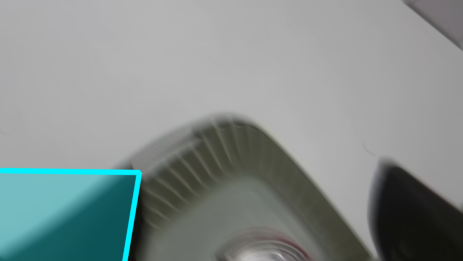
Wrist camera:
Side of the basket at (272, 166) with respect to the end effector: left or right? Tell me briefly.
From what I can see, right.
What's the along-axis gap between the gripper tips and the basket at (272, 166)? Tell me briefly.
About 17.8 centimetres, forward only.
